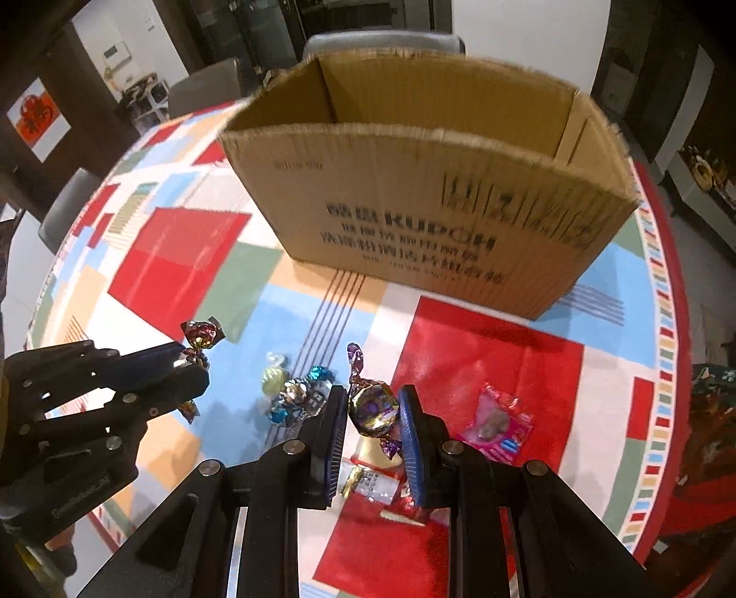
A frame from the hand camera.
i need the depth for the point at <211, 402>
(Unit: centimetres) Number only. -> 22.6
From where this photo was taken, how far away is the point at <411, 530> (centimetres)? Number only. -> 17.0
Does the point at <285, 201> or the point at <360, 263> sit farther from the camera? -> point at <360, 263>
